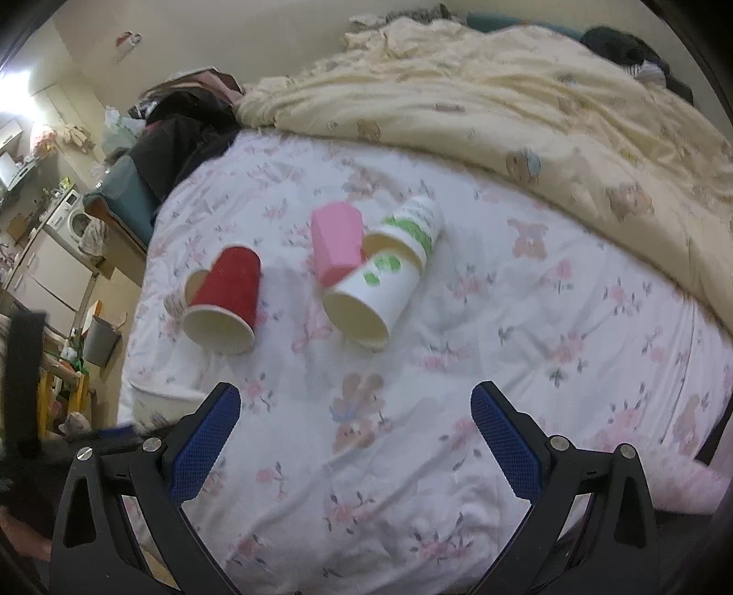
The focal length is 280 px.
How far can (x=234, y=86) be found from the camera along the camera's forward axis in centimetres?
88.6

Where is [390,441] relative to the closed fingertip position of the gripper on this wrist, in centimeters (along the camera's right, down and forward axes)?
(2.8, 7.6, 8.3)

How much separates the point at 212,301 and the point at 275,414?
130 mm

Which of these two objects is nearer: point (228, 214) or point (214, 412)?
point (214, 412)

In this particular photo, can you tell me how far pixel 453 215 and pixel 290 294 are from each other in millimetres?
222

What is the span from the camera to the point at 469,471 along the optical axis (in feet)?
0.594

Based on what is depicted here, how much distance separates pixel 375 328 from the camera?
0.794ft

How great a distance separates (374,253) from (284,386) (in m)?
0.165

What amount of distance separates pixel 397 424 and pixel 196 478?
0.596 ft

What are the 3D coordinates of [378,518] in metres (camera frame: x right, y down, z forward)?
(0.018, 0.167, 0.174)

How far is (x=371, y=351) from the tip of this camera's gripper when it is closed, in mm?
141

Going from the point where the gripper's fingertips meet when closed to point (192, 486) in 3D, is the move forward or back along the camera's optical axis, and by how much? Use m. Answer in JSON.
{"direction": "back", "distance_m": 0.066}

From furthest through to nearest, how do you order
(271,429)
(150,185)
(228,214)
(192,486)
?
1. (150,185)
2. (228,214)
3. (271,429)
4. (192,486)

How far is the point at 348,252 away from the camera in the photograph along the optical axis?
28.7cm

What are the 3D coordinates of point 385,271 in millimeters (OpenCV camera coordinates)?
(27, -30, 249)

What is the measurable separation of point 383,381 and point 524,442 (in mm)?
186

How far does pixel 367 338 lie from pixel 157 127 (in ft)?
3.216

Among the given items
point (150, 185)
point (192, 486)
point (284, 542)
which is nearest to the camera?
point (192, 486)

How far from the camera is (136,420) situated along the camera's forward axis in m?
0.151

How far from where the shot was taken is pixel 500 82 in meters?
0.396

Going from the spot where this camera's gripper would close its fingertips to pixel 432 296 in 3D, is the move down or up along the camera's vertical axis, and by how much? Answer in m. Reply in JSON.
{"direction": "up", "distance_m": 0.045}

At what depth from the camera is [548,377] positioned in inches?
7.77

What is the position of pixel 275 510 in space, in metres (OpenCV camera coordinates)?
(-0.071, 0.185, 0.196)

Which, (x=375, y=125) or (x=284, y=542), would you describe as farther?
(x=375, y=125)

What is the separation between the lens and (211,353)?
32.2 cm

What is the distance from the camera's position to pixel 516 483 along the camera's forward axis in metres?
0.065

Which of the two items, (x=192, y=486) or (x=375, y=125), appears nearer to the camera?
(x=192, y=486)
